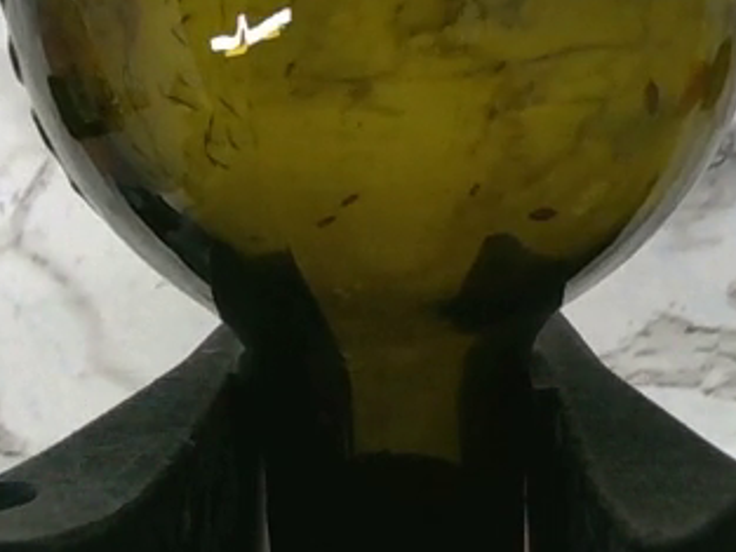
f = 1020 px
I'm trying to figure out if pixel 27,487 or pixel 690,369 is closer to the camera. Which?
Pixel 27,487
Which is at less depth: pixel 393,377 or pixel 708,308?
Pixel 393,377
Range to pixel 288,64? Report lengths in cm. No need to be exact. Say it as you would aloud.
Nine centimetres
Could you estimate how far pixel 506,283 is from the camera? Report lengths in cm. No need to be exact. Say it as you would aloud.
Ten centimetres
Distance from camera to pixel 288,489: does it exceed 20 centimetres?
No
Give the 3D distance separating pixel 288,489 and pixel 393,377. Report lengths in cm. No need to be exact. Say it as you would aloud.
Two centimetres
